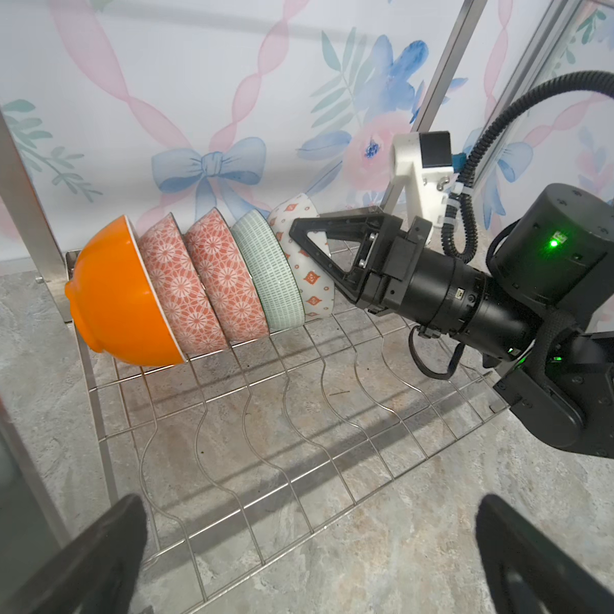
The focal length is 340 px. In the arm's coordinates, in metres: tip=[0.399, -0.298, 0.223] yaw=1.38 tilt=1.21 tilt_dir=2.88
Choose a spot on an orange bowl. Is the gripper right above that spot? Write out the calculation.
Orange bowl: pixel (116, 310)
Where the gripper would land: (253, 598)
Error right in the image ≈ -0.115 m
Error up in the image ≈ 0.134 m
Image right, in the arm's axes = (cos(yaw), sin(yaw)) = (cos(1.38), sin(1.38)) = (0.190, 0.982)
Image up, in the arm's axes = (-sin(yaw), cos(yaw)) = (-0.982, 0.190)
Move = error right * image right + error up * image up = -0.115 * (0.190, 0.982) + 0.134 * (-0.982, 0.190) = (-0.153, -0.087) m
Goal = tip + move = (0.399, -0.298) + (-0.153, -0.087) = (0.246, -0.385) m
Length of the move = sqrt((-0.153)^2 + (-0.087)^2) = 0.176 m
Lined up (within 0.02 m)? 0.176 >= 0.02, so no
